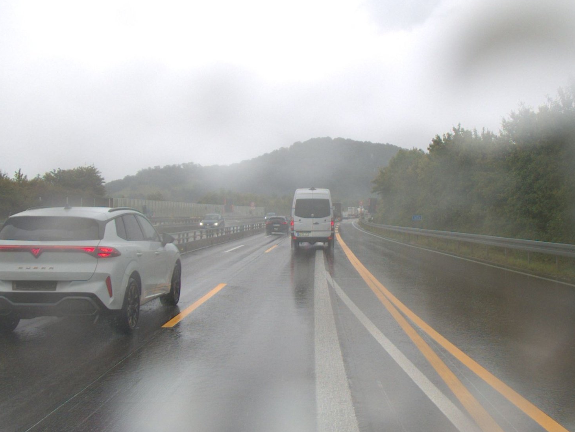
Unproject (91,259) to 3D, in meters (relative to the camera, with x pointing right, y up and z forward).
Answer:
(-2.18, -0.46, 7.21)

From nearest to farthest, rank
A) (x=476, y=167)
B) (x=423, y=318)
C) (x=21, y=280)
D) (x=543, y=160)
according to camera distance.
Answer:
(x=21, y=280) → (x=423, y=318) → (x=543, y=160) → (x=476, y=167)

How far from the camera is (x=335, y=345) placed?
7.26 metres

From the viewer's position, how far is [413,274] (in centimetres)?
3662

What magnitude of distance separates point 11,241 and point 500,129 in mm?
30992

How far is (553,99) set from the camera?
90.8ft

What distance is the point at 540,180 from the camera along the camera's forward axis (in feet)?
87.3

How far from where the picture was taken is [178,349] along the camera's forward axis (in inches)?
285

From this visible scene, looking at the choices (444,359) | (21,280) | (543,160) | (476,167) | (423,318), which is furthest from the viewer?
(476,167)

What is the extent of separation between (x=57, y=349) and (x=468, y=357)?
14.5ft

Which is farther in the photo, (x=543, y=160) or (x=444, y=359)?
(x=543, y=160)

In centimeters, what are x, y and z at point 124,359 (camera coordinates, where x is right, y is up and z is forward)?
(-178, -150, 710)

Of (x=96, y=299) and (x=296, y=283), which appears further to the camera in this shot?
(x=296, y=283)

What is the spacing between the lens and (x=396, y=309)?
1030 centimetres

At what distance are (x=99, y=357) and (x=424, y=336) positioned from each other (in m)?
3.87

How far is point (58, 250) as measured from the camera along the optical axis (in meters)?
7.08

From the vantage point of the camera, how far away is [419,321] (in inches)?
357

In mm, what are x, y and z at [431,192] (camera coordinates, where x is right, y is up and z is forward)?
(11396, 1773, 49646)

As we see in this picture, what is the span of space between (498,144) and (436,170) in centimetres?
1311

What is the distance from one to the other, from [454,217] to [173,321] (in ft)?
112

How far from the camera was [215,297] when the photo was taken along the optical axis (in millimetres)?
11726

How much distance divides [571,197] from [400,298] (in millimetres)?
14352

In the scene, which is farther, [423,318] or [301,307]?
[301,307]
